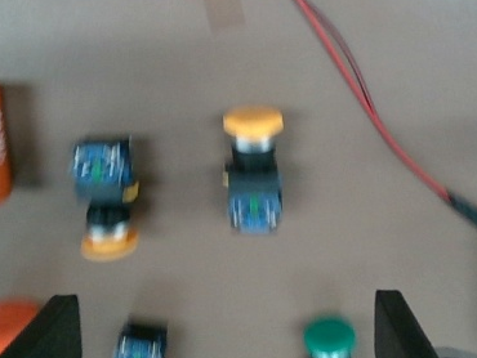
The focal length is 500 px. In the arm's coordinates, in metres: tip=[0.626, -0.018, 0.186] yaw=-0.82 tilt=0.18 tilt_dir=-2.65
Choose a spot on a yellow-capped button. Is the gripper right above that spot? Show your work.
Yellow-capped button: at (253, 122)
Spot straight below the gripper: (257, 147)
Error right in the picture ≈ -0.002 m
Error up in the picture ≈ 0.015 m
Picture right, in the arm's axes = (cos(yaw), sin(yaw)) = (cos(-0.82), sin(-0.82)) = (0.682, -0.731)
Picture up, in the arm's axes = (-sin(yaw), cos(yaw)) = (0.731, 0.682)
Move = error right * picture right + error up * picture up = -0.002 * (0.682, -0.731) + 0.015 * (0.731, 0.682) = (0.010, 0.012) m
Goal = tip + move = (0.626, -0.018) + (0.010, 0.012) = (0.636, -0.006) m
Length of the move = sqrt(0.010^2 + 0.012^2) = 0.016 m
Lined up (within 0.02 m)? 0.016 < 0.02, so yes
